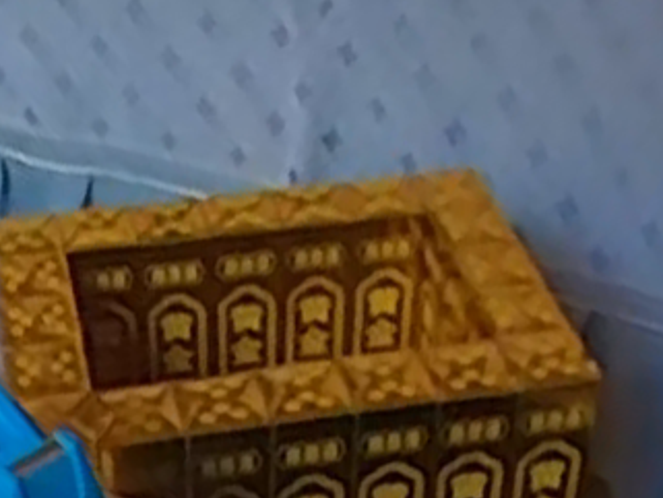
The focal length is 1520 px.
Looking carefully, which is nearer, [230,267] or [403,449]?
[403,449]

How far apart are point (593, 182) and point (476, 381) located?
0.422 meters

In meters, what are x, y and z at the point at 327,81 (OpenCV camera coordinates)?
(-0.004, -0.130, 1.206)

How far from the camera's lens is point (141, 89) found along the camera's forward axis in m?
1.268

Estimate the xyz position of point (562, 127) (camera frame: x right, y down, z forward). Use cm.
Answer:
(17.3, -9.1, 117.2)

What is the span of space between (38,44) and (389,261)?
476mm

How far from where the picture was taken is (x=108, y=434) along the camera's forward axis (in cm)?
74.4

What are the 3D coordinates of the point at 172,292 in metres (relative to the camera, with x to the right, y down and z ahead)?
(-0.096, 0.026, 0.913)

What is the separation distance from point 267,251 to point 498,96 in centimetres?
33.0

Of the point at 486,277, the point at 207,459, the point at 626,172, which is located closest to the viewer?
the point at 207,459

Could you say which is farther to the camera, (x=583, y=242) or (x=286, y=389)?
(x=583, y=242)

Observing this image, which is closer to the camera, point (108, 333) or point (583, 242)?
point (108, 333)

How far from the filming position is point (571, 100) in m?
1.172

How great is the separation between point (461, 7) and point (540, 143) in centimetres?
13.0

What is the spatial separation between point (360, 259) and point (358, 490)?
0.610 feet

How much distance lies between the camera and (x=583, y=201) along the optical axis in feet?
3.866

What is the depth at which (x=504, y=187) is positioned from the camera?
1.201 meters

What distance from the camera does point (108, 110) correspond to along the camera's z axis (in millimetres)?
1284

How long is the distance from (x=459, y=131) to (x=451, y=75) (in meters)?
0.043

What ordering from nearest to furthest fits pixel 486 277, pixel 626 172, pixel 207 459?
pixel 207 459
pixel 486 277
pixel 626 172

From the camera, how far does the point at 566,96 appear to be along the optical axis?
3.841ft

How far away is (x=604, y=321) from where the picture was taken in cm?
121.1

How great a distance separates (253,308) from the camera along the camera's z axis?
93.5cm
